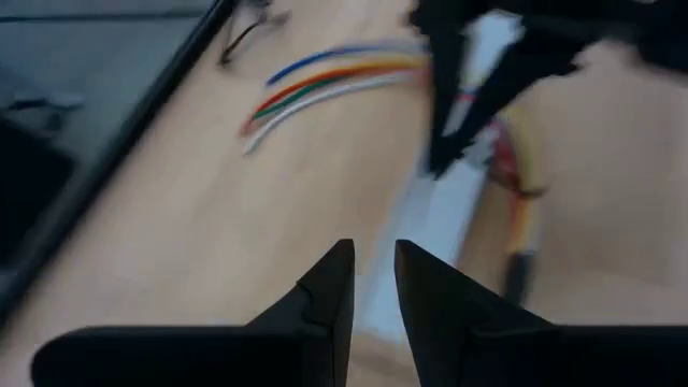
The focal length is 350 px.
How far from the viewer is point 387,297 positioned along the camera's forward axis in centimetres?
23.2

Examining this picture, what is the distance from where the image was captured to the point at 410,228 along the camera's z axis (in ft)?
0.820

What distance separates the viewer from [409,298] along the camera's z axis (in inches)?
3.55

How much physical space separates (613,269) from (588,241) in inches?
0.78

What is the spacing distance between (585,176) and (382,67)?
0.197m

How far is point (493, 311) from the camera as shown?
6.3 cm

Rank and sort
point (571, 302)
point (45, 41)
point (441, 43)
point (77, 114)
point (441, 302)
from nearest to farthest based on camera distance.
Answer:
point (441, 302)
point (441, 43)
point (571, 302)
point (77, 114)
point (45, 41)

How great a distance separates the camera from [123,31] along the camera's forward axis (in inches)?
85.30

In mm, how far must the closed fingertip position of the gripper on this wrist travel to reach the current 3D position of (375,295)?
135

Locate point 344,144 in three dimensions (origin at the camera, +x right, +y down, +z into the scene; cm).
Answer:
(-0.1, -4.5, 30.3)

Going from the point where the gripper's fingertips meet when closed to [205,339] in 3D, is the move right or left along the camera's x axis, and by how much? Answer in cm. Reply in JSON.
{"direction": "left", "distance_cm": 2.4}

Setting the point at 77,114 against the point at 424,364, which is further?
the point at 77,114

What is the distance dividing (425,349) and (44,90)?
290.5 cm

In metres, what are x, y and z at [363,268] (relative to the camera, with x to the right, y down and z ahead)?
(0.012, 0.050, 0.246)

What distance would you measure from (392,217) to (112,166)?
0.317 meters

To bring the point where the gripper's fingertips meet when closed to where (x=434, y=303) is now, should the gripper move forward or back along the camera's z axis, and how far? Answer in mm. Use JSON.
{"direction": "back", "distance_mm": 37}

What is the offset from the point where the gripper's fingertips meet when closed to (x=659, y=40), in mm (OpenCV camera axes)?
(106, -77, 18)

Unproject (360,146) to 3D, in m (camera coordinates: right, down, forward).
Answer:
(0.012, -0.042, 0.297)

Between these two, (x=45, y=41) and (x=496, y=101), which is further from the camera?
(x=45, y=41)

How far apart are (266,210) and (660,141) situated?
0.941ft

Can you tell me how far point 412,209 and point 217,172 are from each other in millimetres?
191

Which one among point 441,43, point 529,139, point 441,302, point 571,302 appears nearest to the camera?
point 441,302

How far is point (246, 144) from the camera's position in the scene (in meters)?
0.339

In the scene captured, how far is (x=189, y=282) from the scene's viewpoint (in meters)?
0.284

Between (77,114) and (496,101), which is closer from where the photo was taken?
(496,101)

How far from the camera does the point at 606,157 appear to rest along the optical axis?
0.232 m

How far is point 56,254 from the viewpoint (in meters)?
0.346
